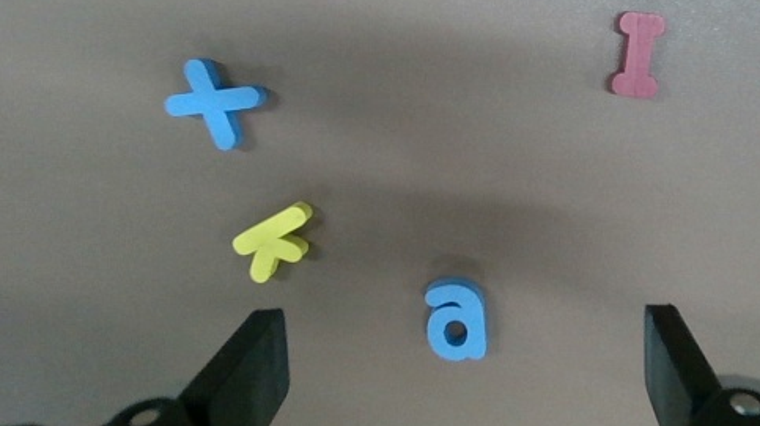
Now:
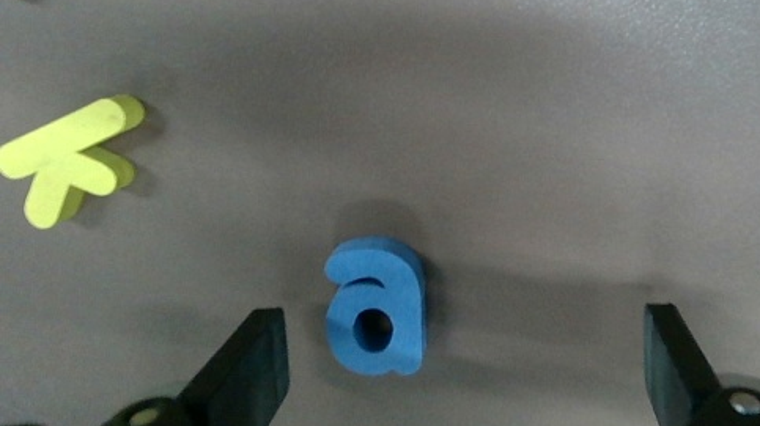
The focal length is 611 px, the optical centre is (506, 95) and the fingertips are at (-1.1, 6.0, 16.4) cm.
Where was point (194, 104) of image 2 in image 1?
[340, 205]
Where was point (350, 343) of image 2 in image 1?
[442, 342]
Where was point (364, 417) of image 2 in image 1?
[452, 387]
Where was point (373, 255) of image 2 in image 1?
[453, 288]
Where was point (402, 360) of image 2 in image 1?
[473, 350]
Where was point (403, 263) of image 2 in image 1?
[471, 292]
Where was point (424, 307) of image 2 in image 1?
[485, 317]
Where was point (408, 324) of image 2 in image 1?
[476, 328]
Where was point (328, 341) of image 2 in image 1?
[429, 342]
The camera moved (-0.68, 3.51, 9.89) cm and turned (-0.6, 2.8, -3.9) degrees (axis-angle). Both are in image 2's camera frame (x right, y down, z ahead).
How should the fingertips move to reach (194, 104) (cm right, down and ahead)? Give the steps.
Match in image 1: (340, 205)
Lens distortion: small
Without the rotation = (340, 205) rotated by (0.6, -2.8, 3.9) degrees = (301, 187)
Parallax in x = 301 - 194 = 107 px
Pixels from centre = 301 - 506 = -205 px
Depth = (focal length * move right - pixels from centre * move ahead) / parallax = (611 * (-0.68) - (-205) * 9.89) / 107 = (-415.48 - (-2027.45)) / 107 = 1611.97 / 107 = 15.1 cm
Right of the camera = (x - centre x) * depth / focal length = (194 - 506) * 15.1 / 611 = -7.7 cm
Down from the camera = (y - centre y) * depth / focal length = (104 - 95) * 15.1 / 611 = 0.2 cm
Offset = (right, down, depth) - fingertips = (-7.7, 0.2, 15.1) - (-1.1, 6.0, 16.4) = (-6.6, -5.8, -1.3) cm
Would closing now pinch that exact spot? no
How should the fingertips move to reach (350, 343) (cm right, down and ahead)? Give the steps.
Match in image 1: (442, 342)
Lens distortion: small
Without the rotation = (442, 342) rotated by (0.6, -2.8, 3.9) degrees = (395, 330)
Parallax in x = 395 - 350 = 45 px
Pixels from centre = 395 - 506 = -111 px
Depth = (focal length * move right - pixels from centre * move ahead) / parallax = (611 * (-0.68) - (-111) * 9.89) / 45 = (-415.48 - (-1097.79)) / 45 = 682.31 / 45 = 15.2 cm
Right of the camera = (x - centre x) * depth / focal length = (350 - 506) * 15.2 / 611 = -3.9 cm
Down from the camera = (y - centre y) * depth / focal length = (343 - 95) * 15.2 / 611 = 6.2 cm
Offset = (right, down, depth) - fingertips = (-3.9, 6.2, 15.2) - (-1.1, 6.0, 16.4) = (-2.8, 0.2, -1.2) cm
Would closing now pinch that exact spot? maybe
